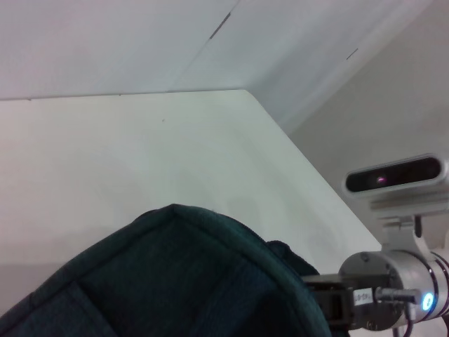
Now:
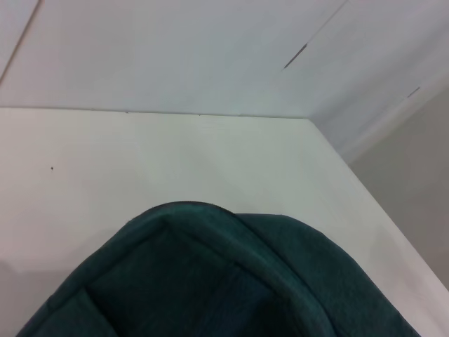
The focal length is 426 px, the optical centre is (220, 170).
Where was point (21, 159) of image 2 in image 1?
out of view
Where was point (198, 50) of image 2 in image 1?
[102, 26]
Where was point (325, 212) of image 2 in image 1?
[262, 187]
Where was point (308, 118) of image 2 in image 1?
[244, 88]
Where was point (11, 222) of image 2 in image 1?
out of view
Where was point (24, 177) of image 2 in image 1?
out of view
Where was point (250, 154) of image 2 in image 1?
[180, 133]
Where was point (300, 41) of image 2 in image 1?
[222, 10]
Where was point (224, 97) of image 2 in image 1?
[145, 75]
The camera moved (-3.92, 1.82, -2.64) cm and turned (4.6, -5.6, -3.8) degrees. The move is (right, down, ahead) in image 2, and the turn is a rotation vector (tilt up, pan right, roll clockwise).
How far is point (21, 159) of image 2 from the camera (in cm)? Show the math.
In image 1: out of view, so can't triangulate
Depth ≈ 35.4 cm
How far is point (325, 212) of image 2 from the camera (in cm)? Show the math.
In image 1: (262, 187)
Lens distortion: small
Without the rotation = (262, 187) rotated by (-4.6, 5.6, 3.8) degrees = (303, 226)
Shift in x = 303 − 325 = -22 px
Pixels from centre = 303 − 220 = 83 px
Depth = (focal length × move right − pixels from centre × move ahead) ÷ shift = (426 × (-3.92) − 83 × (-2.64)) ÷ (-22) = (-1669.92 − (-219.12)) ÷ (-22) = -1450.8 ÷ (-22) = 65.9 cm
